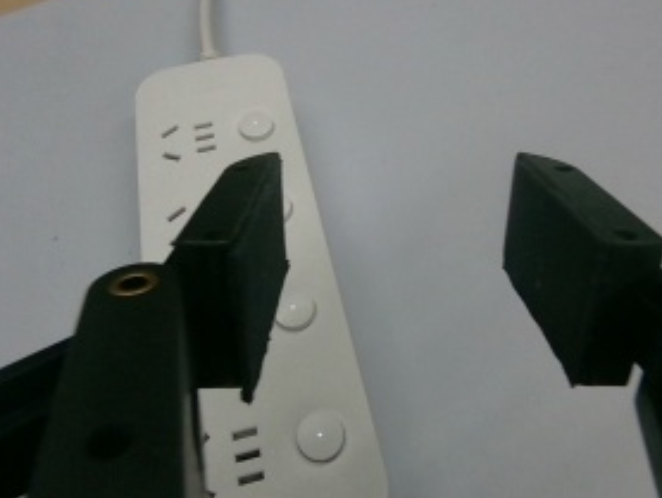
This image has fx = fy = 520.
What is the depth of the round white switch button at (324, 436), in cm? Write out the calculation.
Physical size ≈ 1.4 cm
Edges: (298, 436), (344, 436)
Apparent size = 344 - 298 = 46 px
Distance = focal length * physical size / apparent size = 520 * 1.4 / 46 = 15.8 cm
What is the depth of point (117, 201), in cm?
23.9
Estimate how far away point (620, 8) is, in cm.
31.3
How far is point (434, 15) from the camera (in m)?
0.309
